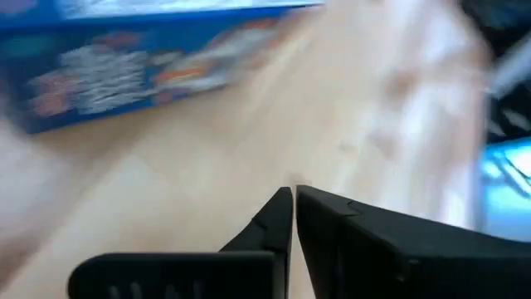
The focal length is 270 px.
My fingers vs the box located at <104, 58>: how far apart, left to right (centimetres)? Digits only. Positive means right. -6.7
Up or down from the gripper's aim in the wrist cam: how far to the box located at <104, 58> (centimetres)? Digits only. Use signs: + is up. 5.4
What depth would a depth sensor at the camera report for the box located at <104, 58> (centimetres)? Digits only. 9.2
